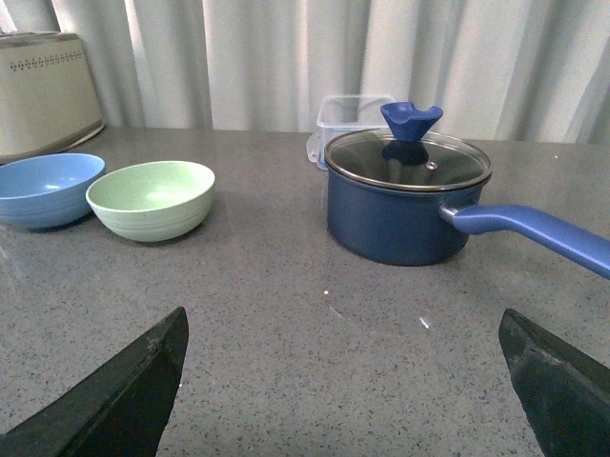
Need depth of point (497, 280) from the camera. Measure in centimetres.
~35.7 centimetres
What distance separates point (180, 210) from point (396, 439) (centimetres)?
~27.6 centimetres
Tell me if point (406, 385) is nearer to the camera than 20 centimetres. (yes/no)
No
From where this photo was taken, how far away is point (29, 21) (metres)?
~0.711 metres
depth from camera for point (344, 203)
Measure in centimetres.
~37.5 centimetres
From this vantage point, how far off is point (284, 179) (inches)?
~22.1 inches
